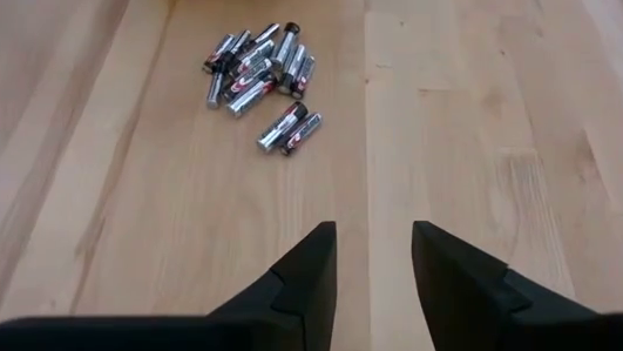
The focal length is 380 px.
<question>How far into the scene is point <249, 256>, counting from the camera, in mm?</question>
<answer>261 mm</answer>
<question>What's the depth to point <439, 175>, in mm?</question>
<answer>286 mm</answer>
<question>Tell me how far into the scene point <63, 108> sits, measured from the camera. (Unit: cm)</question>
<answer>32.4 cm</answer>
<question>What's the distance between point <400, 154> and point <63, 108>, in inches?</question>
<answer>11.0 in</answer>
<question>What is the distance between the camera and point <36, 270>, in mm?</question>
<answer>261 mm</answer>
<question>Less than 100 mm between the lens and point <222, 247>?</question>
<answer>no</answer>
